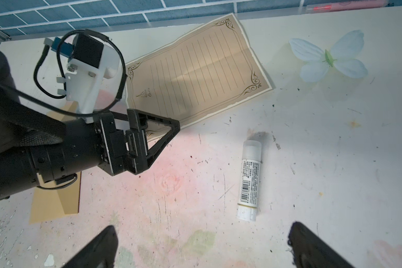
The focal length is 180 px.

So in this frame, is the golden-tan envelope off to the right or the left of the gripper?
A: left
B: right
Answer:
A
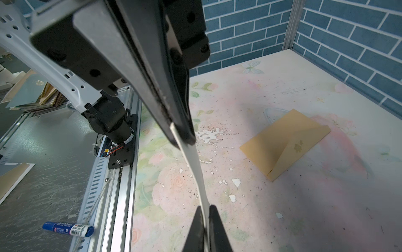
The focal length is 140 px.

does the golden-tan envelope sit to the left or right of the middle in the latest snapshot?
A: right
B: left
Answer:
A
